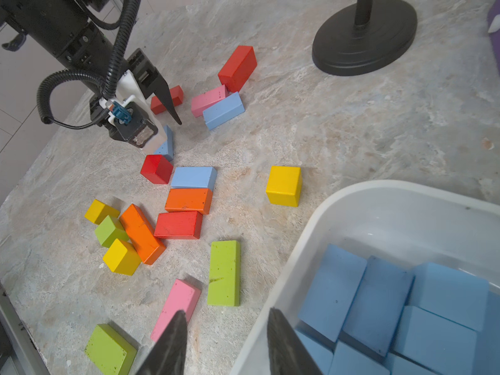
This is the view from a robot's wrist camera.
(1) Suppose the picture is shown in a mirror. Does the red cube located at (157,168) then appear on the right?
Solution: yes
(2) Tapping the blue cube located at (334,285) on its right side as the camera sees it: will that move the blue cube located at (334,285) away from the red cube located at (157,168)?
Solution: no
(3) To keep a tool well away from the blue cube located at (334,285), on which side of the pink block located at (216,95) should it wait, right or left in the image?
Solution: left
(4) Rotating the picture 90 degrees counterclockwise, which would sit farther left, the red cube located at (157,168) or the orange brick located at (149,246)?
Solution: the red cube
